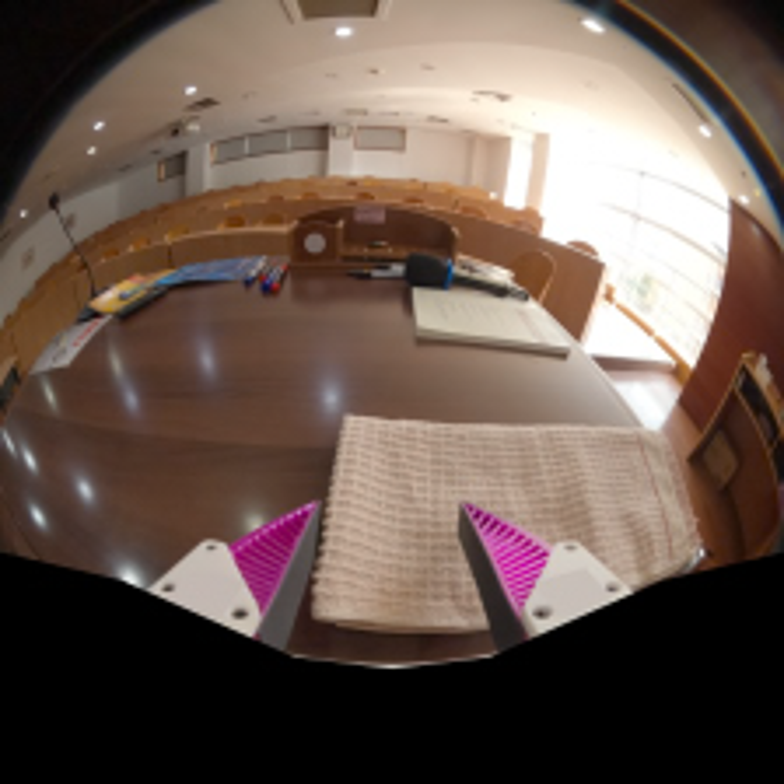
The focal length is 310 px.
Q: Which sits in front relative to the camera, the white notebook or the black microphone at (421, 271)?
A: white notebook
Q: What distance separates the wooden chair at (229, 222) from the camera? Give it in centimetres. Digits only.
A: 272.9
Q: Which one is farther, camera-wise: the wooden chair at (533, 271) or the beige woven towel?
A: wooden chair
